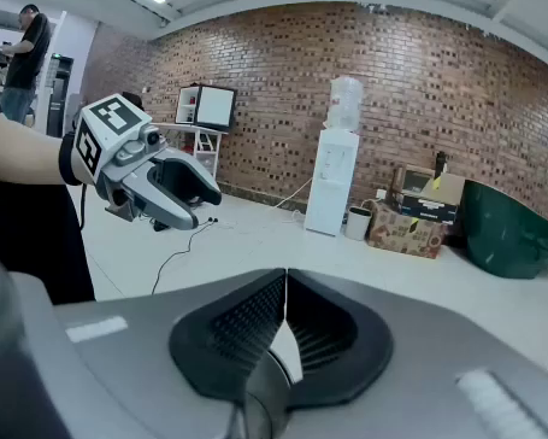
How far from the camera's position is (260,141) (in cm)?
188.9

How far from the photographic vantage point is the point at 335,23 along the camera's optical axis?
1145 mm

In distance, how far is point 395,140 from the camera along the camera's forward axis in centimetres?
136.7

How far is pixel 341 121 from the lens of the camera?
1.202 meters

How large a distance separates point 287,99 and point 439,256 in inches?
82.92

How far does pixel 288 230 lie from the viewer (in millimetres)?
1502

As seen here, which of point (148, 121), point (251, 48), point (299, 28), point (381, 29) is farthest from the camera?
point (251, 48)

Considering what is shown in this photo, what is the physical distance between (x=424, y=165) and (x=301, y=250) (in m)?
1.394

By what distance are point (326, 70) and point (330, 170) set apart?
1.099m

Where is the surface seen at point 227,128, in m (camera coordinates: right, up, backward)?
(-0.538, 0.988, -1.816)

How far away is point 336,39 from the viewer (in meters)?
1.213

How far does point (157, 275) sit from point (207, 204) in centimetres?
108.2

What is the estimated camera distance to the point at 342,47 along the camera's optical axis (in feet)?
4.030

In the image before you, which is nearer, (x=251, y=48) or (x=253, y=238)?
(x=253, y=238)

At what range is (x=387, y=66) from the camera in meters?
1.146

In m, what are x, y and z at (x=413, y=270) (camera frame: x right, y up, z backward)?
(0.939, -0.393, -1.061)

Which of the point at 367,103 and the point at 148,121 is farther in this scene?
the point at 367,103

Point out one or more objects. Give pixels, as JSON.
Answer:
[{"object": "brick wall", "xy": [479, 106]}]
